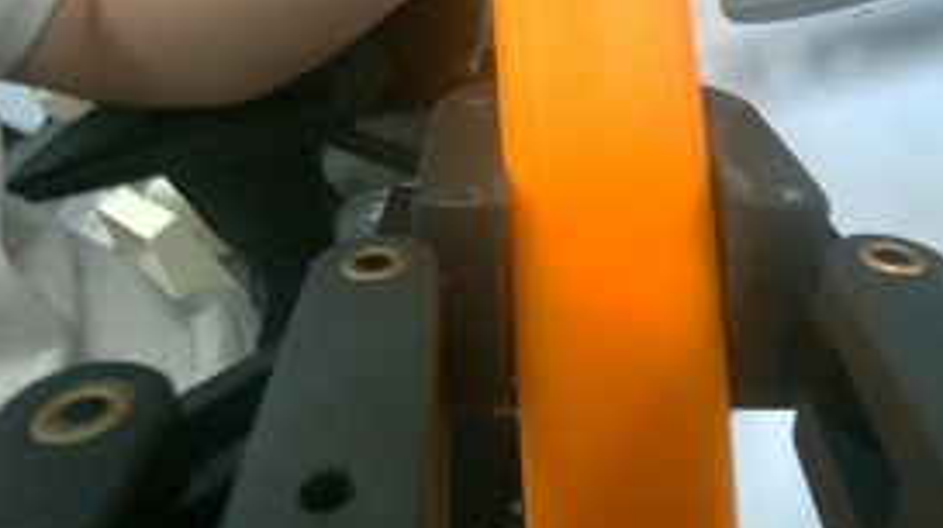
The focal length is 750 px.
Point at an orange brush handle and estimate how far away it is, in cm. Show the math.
Location: (613, 267)
Opposite edges: (504, 161), (704, 149)
Size in pixels = √((704 - 504)² + (161 - 149)²) = 200 px
Actual size ≈ 2.2 cm
Distance = focal length · actual size / size in pixels = 750 · 2.2 / 200 = 8.3 cm
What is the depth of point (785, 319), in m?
0.081
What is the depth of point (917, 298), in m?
0.066
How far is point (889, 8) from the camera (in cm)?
31.7
